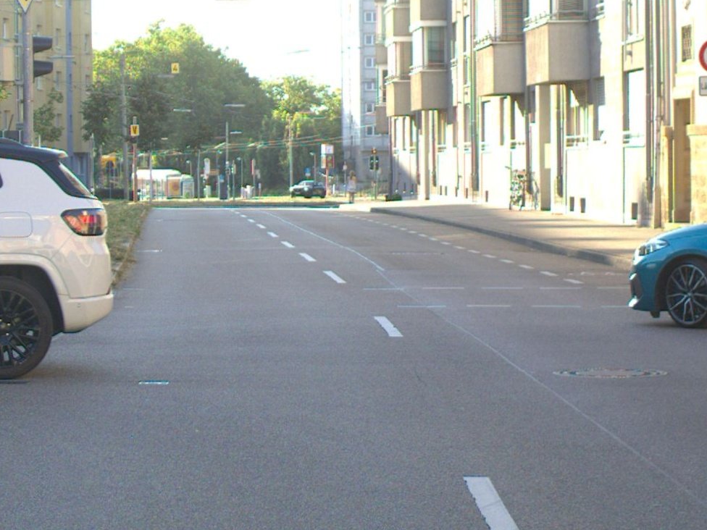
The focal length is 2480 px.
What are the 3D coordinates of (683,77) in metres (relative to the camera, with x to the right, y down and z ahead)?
(6.05, -3.42, 45.82)

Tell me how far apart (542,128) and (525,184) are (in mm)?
2863

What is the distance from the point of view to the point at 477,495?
11.4 meters

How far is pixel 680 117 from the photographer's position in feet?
151

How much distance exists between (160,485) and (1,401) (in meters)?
3.83

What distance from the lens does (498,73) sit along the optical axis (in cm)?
6618

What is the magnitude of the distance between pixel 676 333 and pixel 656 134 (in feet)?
89.9

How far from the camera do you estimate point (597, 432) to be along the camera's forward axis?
45.6ft

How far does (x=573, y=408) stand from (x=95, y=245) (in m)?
3.51

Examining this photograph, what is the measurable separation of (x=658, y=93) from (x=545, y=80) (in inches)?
575

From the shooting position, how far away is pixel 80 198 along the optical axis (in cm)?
1665

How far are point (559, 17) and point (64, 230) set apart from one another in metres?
39.4

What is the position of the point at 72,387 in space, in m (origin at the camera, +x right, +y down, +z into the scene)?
(-1.85, 0.79, 16.24)

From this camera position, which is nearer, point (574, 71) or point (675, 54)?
point (675, 54)

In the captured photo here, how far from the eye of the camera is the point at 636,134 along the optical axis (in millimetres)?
50770

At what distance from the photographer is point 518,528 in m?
10.4

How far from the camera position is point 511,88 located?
210 ft

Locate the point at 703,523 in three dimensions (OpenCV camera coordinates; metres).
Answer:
(1.48, 1.09, 10.66)

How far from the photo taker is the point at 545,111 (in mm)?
62859
